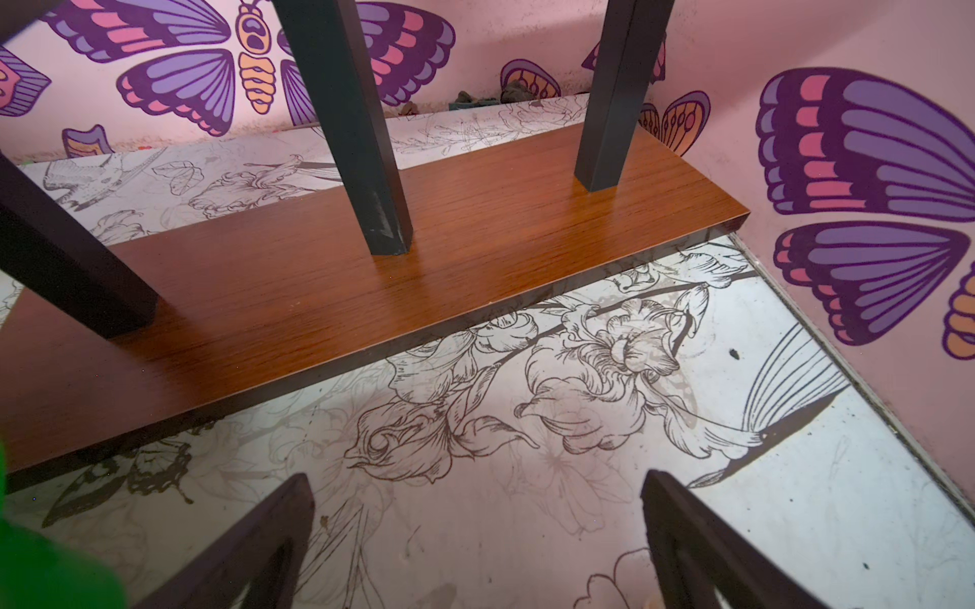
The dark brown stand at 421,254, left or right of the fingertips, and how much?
Left: 40 mm.
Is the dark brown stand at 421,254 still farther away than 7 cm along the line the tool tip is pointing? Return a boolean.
True
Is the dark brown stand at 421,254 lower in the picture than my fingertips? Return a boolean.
False.
